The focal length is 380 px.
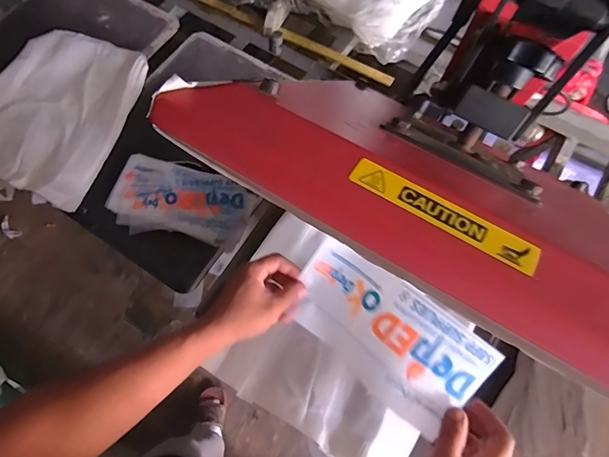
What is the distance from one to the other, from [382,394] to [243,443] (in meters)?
0.994

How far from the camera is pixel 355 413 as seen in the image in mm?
505

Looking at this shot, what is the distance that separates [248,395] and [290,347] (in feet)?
0.290

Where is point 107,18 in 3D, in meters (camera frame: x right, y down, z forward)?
(-0.524, -0.552, 0.982)

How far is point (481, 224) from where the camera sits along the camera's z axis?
227mm

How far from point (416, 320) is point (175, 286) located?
0.463 meters

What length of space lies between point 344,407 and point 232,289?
236 millimetres

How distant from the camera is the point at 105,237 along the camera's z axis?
28.30 inches

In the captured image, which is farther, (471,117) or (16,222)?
(16,222)

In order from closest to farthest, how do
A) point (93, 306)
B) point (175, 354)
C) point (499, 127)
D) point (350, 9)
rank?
point (499, 127)
point (175, 354)
point (350, 9)
point (93, 306)

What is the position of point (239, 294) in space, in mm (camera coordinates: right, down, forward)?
(-74, 74, 414)

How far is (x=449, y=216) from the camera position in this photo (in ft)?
0.744

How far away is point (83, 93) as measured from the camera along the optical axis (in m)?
0.860

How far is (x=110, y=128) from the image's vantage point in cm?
82.7

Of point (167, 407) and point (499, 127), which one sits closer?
point (499, 127)

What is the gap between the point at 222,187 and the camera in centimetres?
75.3

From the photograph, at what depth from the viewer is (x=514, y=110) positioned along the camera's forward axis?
32.6 cm

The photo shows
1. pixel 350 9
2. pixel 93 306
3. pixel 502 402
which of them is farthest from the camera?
pixel 93 306

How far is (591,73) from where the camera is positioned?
991 millimetres

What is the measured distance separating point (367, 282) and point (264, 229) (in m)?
0.214

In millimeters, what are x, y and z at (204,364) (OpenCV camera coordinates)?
(-142, 192, 507)

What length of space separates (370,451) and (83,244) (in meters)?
1.468
